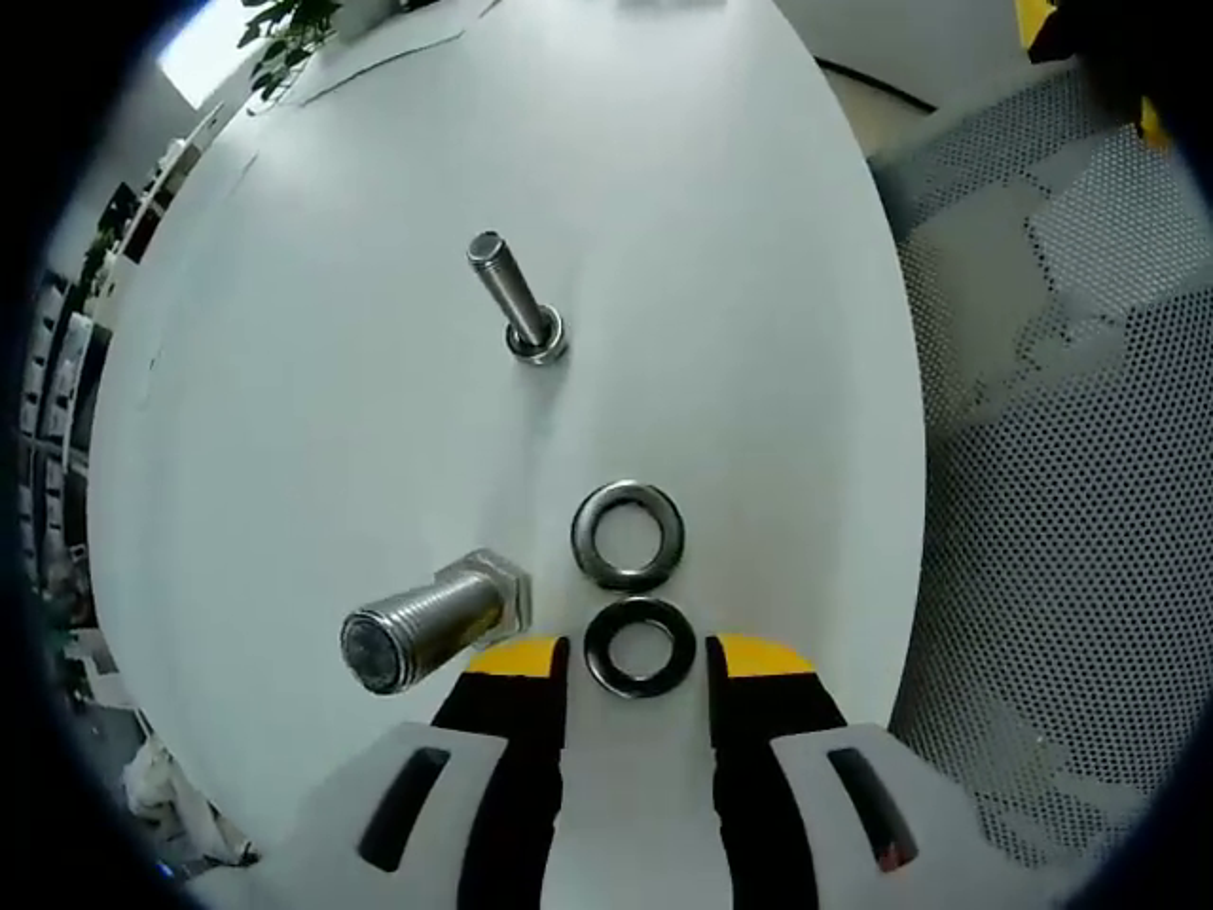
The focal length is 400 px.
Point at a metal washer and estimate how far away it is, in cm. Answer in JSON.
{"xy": [616, 493], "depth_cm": 12.9}
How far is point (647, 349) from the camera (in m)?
0.137
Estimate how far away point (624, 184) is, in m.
0.148
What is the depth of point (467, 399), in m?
0.137
